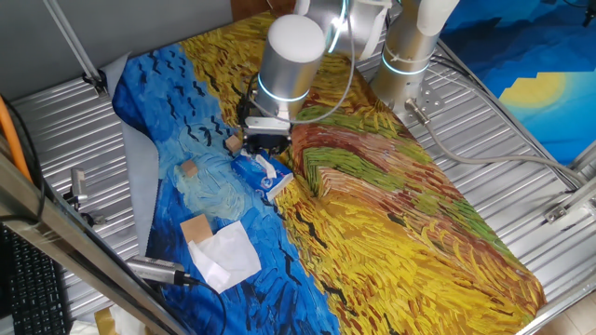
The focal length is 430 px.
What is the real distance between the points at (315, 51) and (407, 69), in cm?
49.1
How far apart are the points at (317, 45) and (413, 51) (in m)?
0.459
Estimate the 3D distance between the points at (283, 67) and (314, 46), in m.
0.067
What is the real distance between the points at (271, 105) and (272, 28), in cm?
17.0
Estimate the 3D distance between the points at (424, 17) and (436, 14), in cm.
2.6
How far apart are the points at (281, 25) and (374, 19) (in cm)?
20.0
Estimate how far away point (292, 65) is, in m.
0.693
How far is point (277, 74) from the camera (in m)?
0.725
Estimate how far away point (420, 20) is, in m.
0.947
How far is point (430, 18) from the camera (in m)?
0.933
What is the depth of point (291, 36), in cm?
65.1
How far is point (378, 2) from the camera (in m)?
0.744
